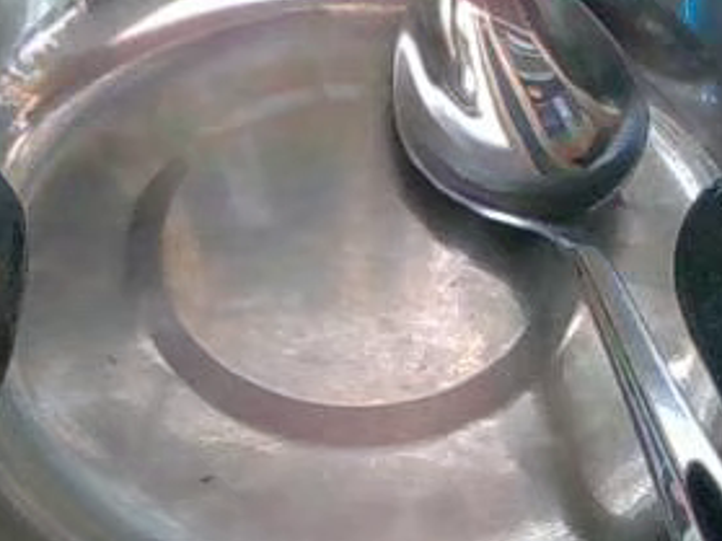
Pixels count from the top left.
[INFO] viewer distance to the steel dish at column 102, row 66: 19.2 cm
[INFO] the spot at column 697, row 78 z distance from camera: 18.6 cm
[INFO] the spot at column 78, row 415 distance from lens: 15.6 cm
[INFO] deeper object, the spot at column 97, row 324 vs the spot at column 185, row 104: The spot at column 185, row 104
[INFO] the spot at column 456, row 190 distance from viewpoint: 17.6 cm
